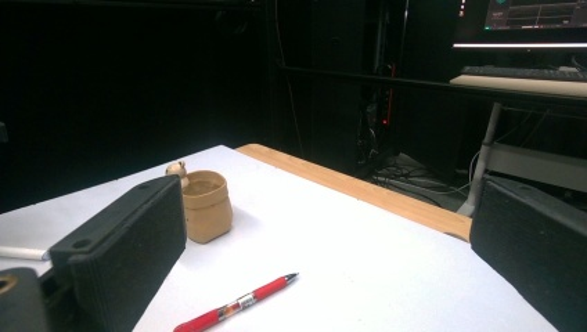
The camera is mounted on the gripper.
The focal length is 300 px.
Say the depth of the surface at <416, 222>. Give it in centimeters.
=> 47.9cm
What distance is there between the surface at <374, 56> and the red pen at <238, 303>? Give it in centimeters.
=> 202.5cm
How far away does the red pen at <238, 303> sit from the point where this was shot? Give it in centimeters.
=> 31.1cm
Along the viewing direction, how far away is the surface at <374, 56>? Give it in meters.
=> 2.029m
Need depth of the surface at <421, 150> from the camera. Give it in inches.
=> 77.3in
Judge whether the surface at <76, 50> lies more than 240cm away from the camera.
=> no
